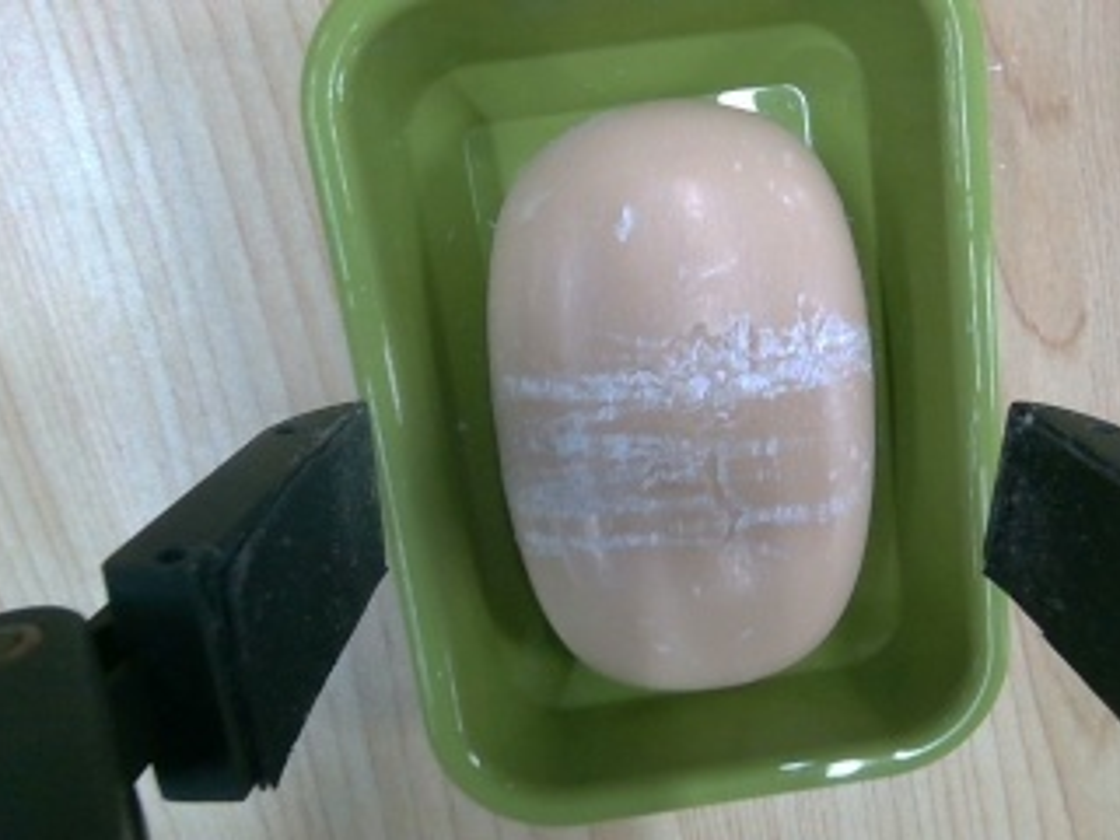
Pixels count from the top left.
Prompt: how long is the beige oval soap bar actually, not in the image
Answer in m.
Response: 0.086

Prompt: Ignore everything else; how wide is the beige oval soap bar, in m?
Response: 0.053

